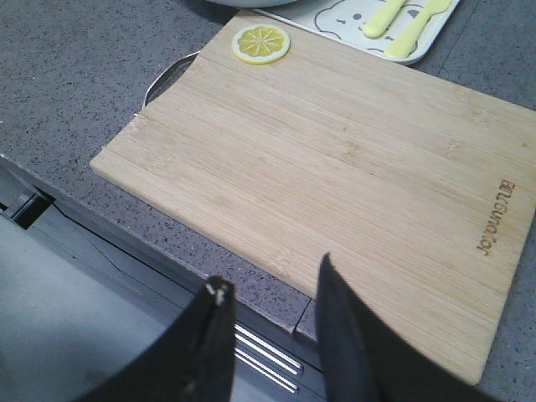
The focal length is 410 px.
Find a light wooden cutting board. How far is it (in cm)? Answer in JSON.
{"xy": [332, 148], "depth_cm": 34.8}
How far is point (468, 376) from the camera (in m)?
0.257
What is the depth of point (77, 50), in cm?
44.7
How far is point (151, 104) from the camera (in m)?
0.383
